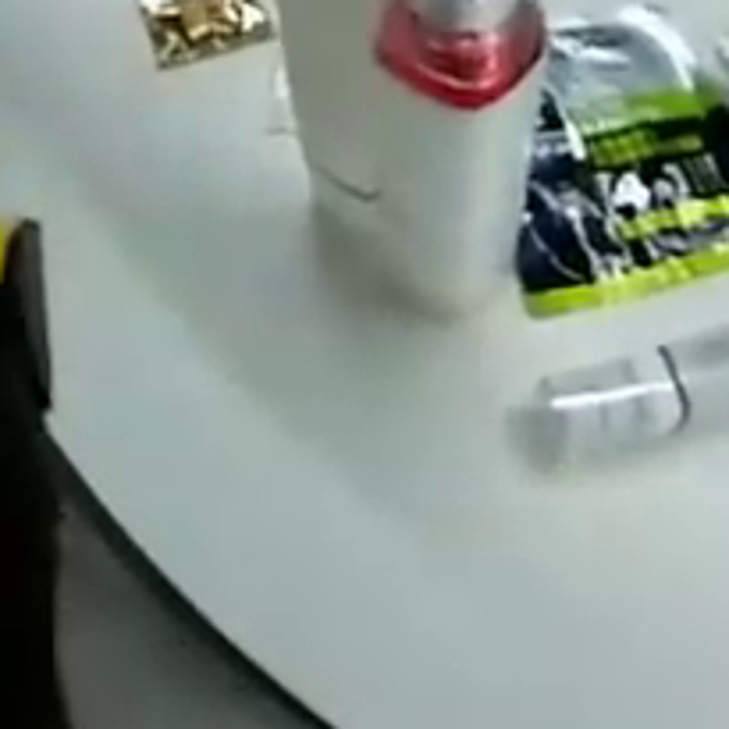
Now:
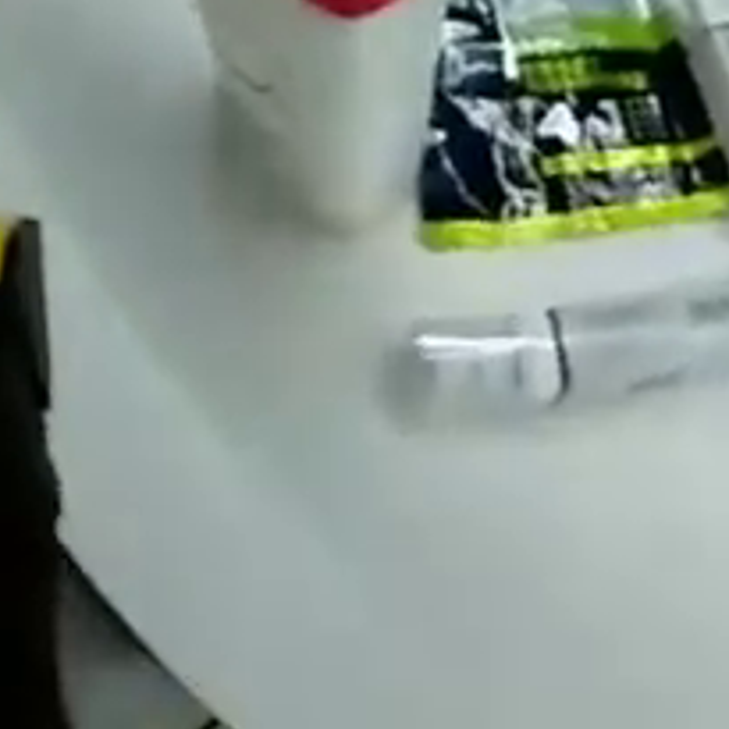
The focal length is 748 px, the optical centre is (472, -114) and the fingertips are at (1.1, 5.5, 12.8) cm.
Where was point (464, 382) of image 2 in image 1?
[593, 424]
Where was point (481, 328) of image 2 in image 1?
[602, 375]
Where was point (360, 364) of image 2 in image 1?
[487, 427]
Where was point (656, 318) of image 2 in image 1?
out of view
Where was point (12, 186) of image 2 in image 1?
[117, 303]
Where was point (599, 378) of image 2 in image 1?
[713, 400]
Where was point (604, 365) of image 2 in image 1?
[716, 388]
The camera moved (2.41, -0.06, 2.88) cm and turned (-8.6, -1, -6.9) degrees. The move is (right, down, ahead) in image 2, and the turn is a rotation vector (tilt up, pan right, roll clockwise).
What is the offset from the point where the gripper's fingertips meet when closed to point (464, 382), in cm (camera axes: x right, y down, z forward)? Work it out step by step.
Same point in image 1: (593, 424)
Lens distortion: too large to triangulate
Estimated depth ≈ 17.2 cm
Right of the camera ≈ -0.2 cm
Down from the camera ≈ 13.6 cm
Offset = (right, down, depth) − fingertips = (-0.2, 13.6, 17.2) − (1.1, 5.5, 12.8) = (-1.3, 8.1, 4.4) cm
Between the fingers? no
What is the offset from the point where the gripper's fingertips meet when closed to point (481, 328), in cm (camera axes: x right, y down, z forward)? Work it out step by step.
Same point in image 1: (602, 375)
Lens distortion: too large to triangulate
Estimated depth ≈ 18.4 cm
Right of the camera ≈ 0.3 cm
Down from the camera ≈ 12.5 cm
Offset = (right, down, depth) − fingertips = (0.3, 12.5, 18.4) − (1.1, 5.5, 12.8) = (-0.8, 7.0, 5.6) cm
Between the fingers? no
